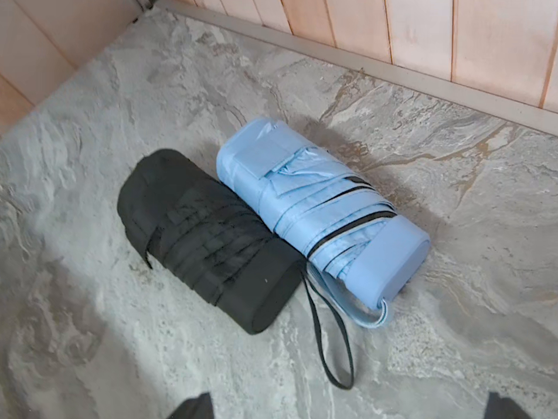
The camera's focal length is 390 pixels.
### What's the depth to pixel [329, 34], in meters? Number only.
0.425

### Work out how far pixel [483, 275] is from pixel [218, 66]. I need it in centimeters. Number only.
34.9

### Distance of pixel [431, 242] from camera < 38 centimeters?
Yes

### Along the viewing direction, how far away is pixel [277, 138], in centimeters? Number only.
28.6

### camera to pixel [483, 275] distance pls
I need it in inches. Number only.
8.6

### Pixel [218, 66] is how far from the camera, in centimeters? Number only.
45.0

